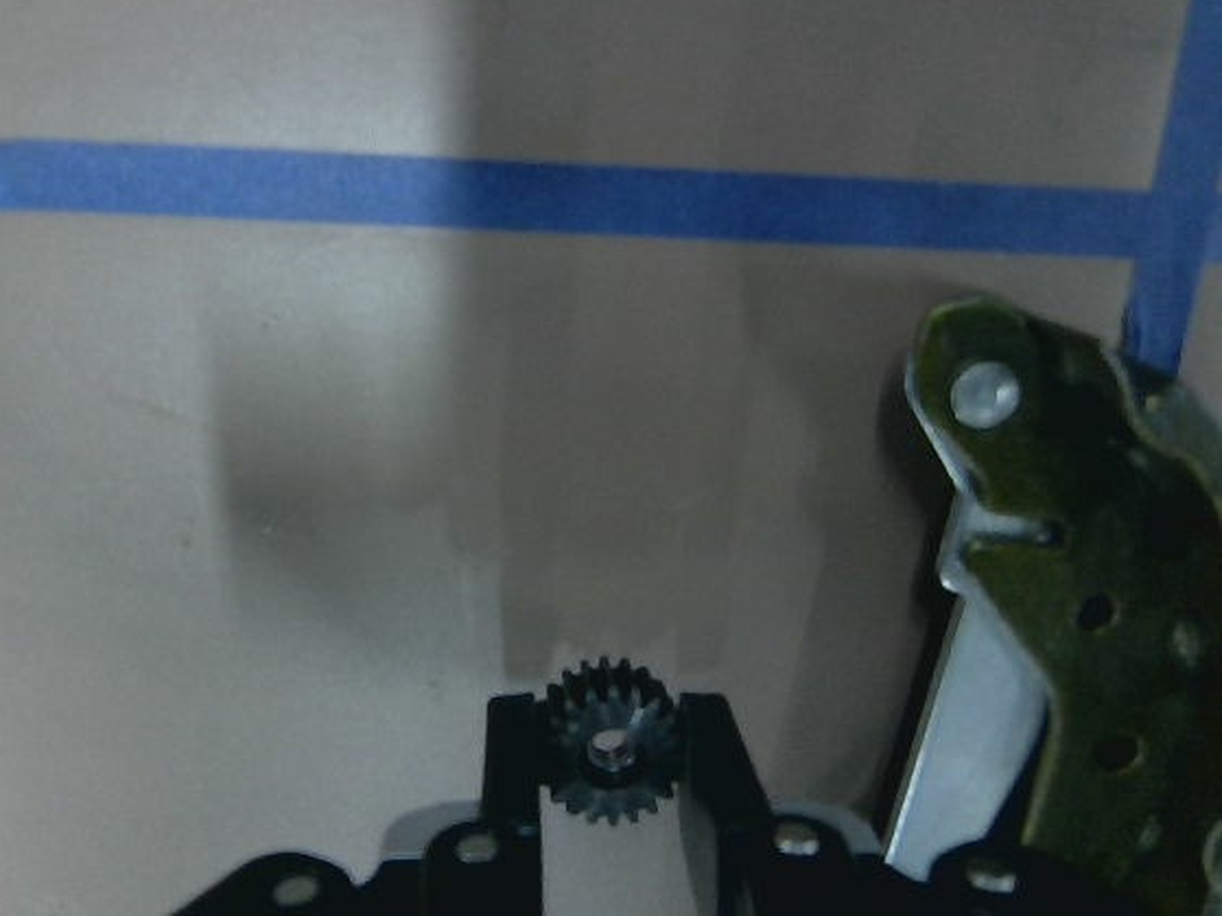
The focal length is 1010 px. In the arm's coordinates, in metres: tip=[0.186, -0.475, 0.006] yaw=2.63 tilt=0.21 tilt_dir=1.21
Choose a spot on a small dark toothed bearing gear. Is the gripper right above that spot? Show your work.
Small dark toothed bearing gear: pixel (613, 718)
Where the gripper would land: (606, 757)
Error right in the picture ≈ 0.000 m
Error up in the picture ≈ 0.015 m
Picture right, in the arm's axes = (cos(yaw), sin(yaw)) = (cos(2.63), sin(2.63)) = (-0.872, 0.490)
Picture up, in the arm's axes = (-sin(yaw), cos(yaw)) = (-0.490, -0.872)
Move = error right × picture right + error up × picture up = 0.000 × (-0.872, 0.490) + 0.015 × (-0.490, -0.872) = (-0.007, -0.013) m
Target = tip + move = (0.186, -0.475) + (-0.007, -0.013) = (0.179, -0.488) m
Length of the move = √((-0.007)² + (-0.013)²) = 0.015 m
Lined up (within 0.02 m)? 0.015 < 0.02, so yes
